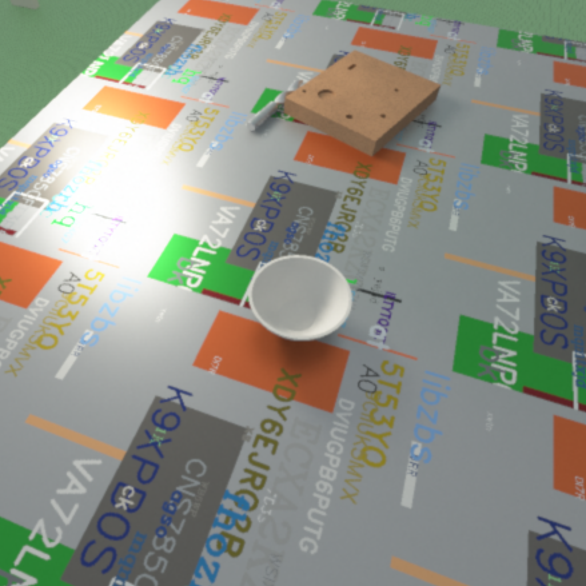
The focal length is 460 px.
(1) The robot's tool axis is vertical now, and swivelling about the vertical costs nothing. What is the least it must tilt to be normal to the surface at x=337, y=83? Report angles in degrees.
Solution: 0°
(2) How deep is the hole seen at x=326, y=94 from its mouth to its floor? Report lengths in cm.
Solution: 0.4cm
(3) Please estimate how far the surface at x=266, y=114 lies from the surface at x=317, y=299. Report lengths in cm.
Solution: 26.8cm
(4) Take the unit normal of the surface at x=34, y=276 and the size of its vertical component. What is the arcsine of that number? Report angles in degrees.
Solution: 90°
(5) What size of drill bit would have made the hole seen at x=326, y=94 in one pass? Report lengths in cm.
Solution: 2.2cm
